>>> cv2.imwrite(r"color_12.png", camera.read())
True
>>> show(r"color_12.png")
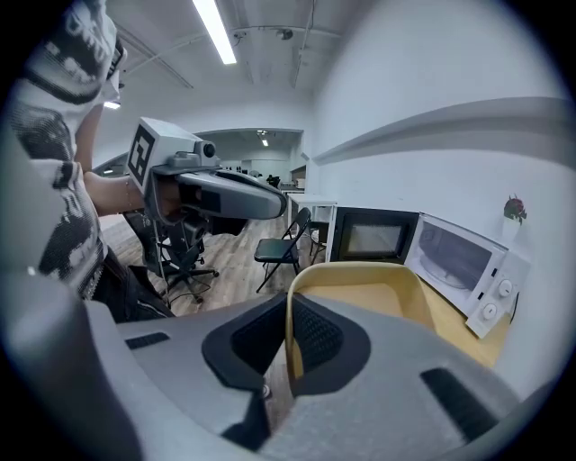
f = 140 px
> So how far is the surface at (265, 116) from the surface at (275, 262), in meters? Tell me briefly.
3.05 m or so.
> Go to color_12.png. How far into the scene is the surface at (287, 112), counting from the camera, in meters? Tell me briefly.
I'd say 2.46 m.
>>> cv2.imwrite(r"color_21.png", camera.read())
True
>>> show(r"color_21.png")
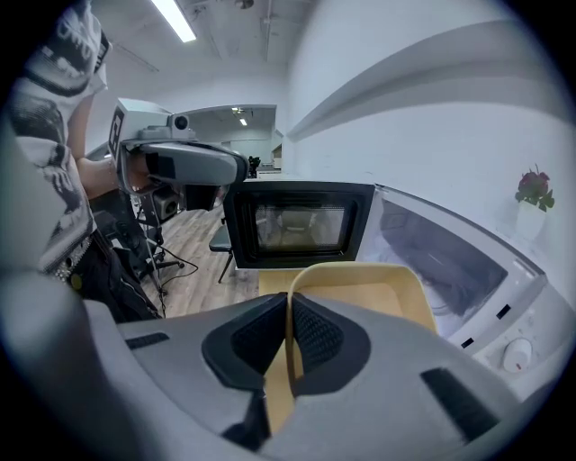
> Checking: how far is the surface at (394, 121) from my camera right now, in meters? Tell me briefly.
I'd estimate 0.45 m.
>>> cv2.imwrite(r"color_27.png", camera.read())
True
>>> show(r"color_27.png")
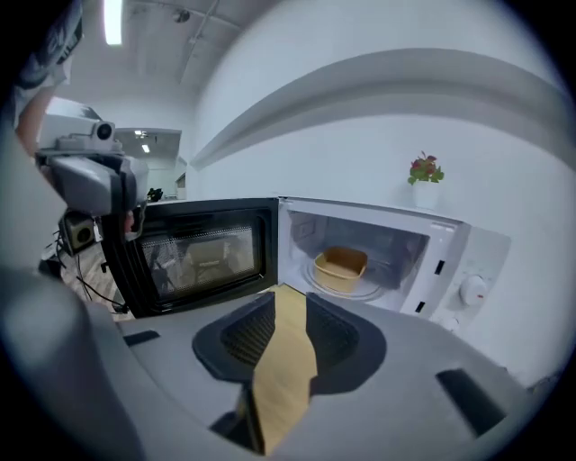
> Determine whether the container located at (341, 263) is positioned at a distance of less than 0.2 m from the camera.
No
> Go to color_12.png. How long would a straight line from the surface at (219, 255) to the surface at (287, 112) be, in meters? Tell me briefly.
My estimate is 3.17 m.
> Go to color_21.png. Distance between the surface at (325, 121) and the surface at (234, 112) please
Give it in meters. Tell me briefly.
Straight line: 4.44 m.
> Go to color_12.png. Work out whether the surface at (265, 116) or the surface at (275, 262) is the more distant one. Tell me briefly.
Farther: the surface at (265, 116)
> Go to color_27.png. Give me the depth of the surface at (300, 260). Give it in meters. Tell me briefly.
The depth is 0.42 m.
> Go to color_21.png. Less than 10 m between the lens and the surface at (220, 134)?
Yes
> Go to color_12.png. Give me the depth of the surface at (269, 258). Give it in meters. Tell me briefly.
It's about 1.15 m away.
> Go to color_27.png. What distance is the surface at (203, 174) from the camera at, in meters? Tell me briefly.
Somewhere near 1.90 m.
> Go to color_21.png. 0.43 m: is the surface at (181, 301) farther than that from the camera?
Yes
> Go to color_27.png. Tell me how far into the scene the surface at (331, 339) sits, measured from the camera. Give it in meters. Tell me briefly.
That's 0.07 m.
